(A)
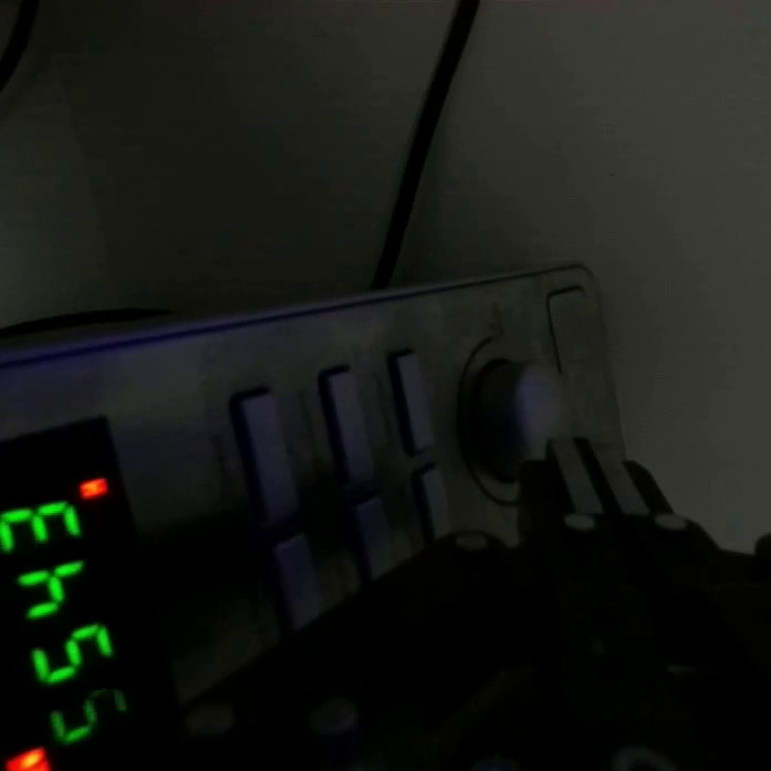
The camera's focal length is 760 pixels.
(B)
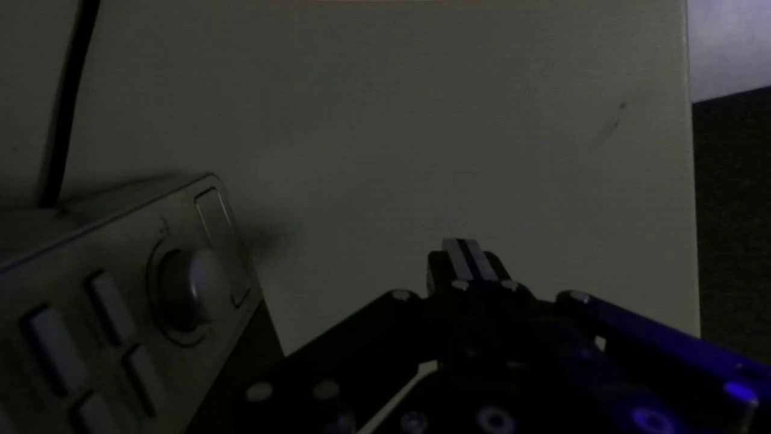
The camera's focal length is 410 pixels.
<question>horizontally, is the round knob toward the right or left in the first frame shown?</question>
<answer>right</answer>
